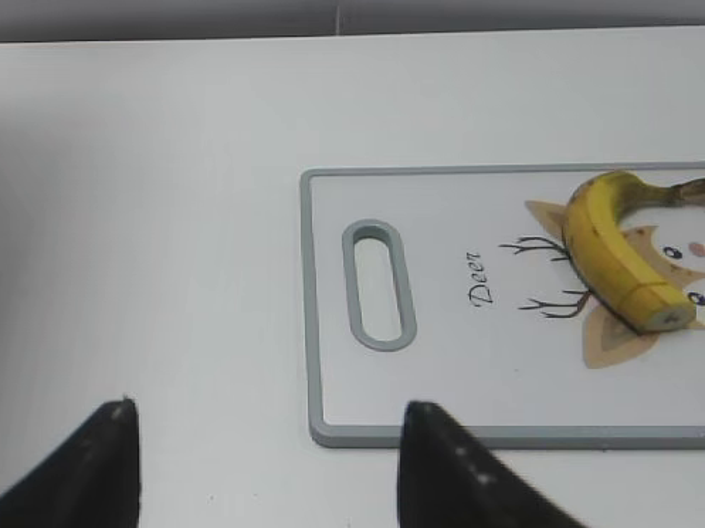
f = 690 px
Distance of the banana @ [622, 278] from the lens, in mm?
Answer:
415 mm.
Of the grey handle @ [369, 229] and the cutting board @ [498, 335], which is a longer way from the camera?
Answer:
The grey handle.
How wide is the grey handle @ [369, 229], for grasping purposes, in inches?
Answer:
1.6 in.
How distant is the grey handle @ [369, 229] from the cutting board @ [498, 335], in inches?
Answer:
4.6 in.
